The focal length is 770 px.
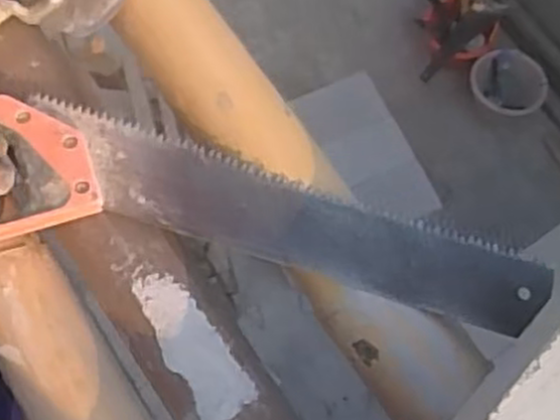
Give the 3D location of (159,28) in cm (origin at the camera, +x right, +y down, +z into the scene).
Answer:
(-9.9, -15.0, 63.2)

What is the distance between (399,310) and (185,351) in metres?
0.16

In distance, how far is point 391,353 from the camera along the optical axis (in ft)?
1.92

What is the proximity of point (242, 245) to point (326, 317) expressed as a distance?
86mm

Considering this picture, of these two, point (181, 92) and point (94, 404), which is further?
point (181, 92)

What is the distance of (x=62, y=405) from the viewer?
54.2 cm

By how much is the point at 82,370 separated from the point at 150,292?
0.07 metres

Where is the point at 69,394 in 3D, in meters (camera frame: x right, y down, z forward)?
(-0.150, 0.131, 0.545)

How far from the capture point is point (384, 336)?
585mm

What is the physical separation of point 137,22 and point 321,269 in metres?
0.26

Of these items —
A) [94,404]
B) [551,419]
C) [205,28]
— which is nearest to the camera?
[551,419]

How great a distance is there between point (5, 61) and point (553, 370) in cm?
48.1

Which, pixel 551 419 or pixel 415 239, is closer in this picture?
pixel 551 419

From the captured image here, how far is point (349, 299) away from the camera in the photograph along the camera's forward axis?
58.5 cm

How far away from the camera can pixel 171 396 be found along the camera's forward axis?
22.62 inches

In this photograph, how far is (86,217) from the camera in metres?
0.59

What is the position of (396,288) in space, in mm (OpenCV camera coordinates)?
(90, 60, 589)

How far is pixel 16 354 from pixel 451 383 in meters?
0.32

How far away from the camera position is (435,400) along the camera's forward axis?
0.57 m

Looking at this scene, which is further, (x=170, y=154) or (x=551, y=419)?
(x=170, y=154)

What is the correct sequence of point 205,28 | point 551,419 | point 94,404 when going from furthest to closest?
point 205,28 > point 94,404 > point 551,419

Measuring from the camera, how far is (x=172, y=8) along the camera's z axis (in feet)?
2.10

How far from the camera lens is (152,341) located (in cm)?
57.7
